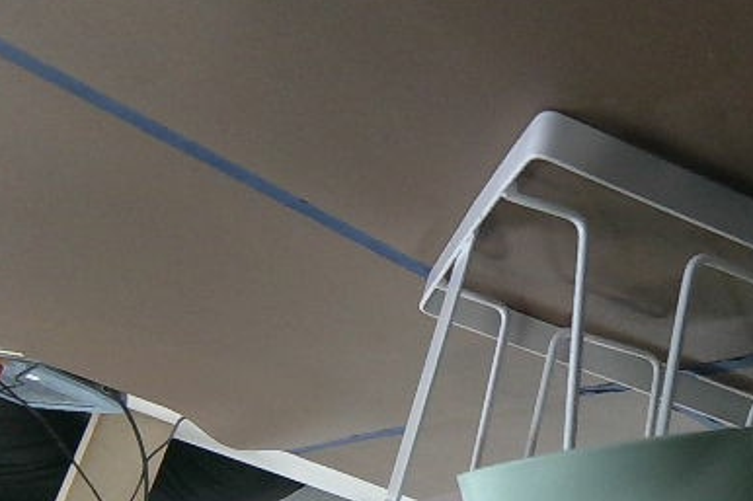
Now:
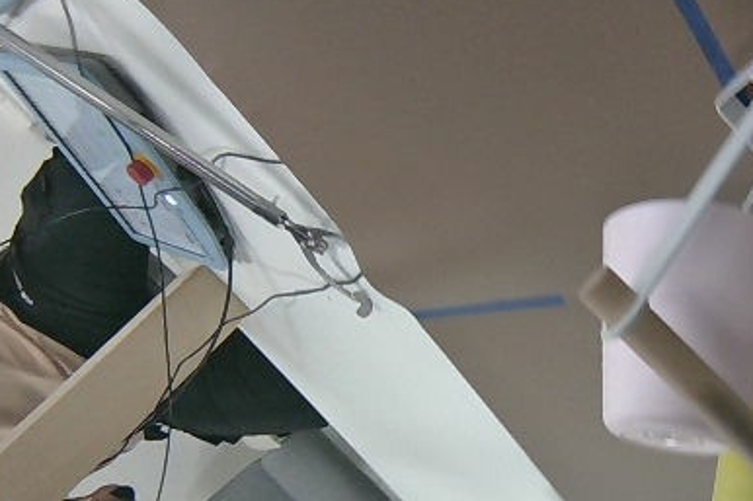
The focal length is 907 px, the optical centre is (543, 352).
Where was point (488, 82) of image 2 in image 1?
[203, 304]
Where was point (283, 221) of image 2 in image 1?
hidden
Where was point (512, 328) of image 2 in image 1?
[382, 451]
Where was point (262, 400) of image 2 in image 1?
[231, 487]
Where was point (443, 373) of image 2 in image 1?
hidden
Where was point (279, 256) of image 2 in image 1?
hidden
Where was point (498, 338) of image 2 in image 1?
[376, 458]
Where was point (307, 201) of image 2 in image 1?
hidden
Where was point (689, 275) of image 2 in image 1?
out of view
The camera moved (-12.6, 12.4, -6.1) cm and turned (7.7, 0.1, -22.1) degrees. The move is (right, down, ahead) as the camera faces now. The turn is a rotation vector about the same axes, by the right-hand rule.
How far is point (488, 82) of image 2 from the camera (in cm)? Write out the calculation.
Match in image 1: (203, 304)
Lens distortion: small
Corrected for the turn = (203, 304) rotated by (-7.7, -0.1, 22.1) degrees = (223, 299)
Parallax in x = 223 - 488 = -265 px
Pixels from centre = 223 - 543 = -320 px
Depth = (focal length · move right - pixels from centre · move ahead) / parallax = (907 · (-12.6) - (-320) · (-6.1)) / (-265) = (-11428.2 - 1952) / (-265) = -13380.2 / (-265) = 50.5 cm
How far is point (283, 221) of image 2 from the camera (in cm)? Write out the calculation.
Match in image 1: hidden, so can't triangulate
Depth by eye ≈ 95.5 cm
